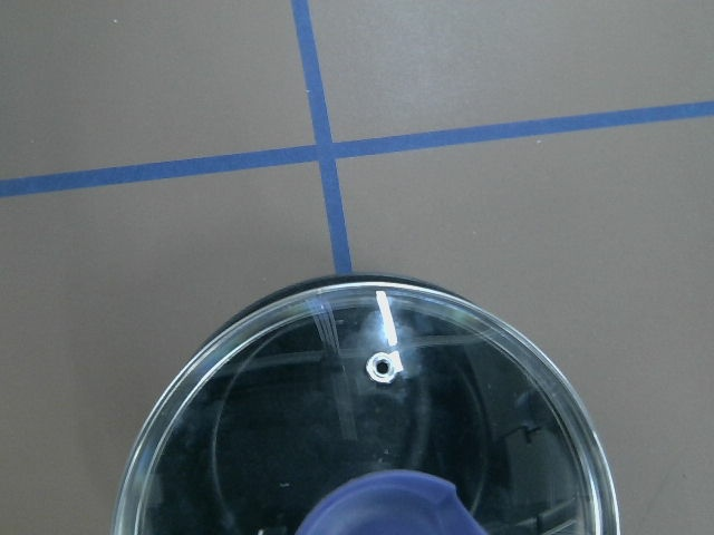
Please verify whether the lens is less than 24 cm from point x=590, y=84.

Nope

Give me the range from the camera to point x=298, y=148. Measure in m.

0.308

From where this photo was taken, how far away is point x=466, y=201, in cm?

31.4

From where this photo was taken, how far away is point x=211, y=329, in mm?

290

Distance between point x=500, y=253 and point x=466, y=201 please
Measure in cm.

3.8

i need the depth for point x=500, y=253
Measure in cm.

31.2

